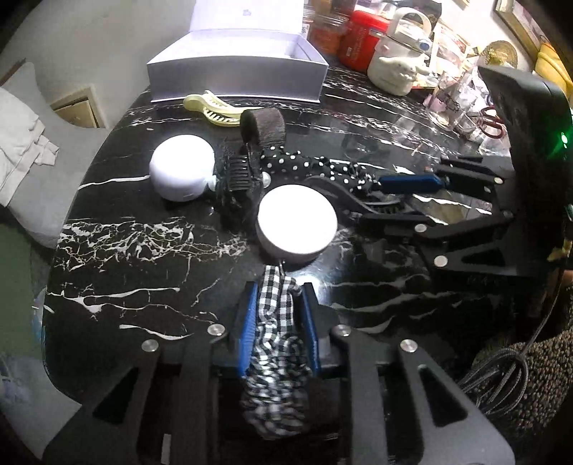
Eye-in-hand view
the spot at pixel (220, 372) compared to the spot at pixel (411, 130), nearer - the spot at pixel (220, 372)
camera-to-spot at pixel (287, 401) distance - 7.6 centimeters
the spot at pixel (376, 164) camera range - 20.8 centimeters
shallower of the spot at pixel (204, 296) and the spot at pixel (141, 199) - the spot at pixel (204, 296)
depth of the spot at pixel (159, 167) - 12.6 centimeters
distance the spot at pixel (204, 296) to the spot at pixel (411, 130) - 34.8 centimeters
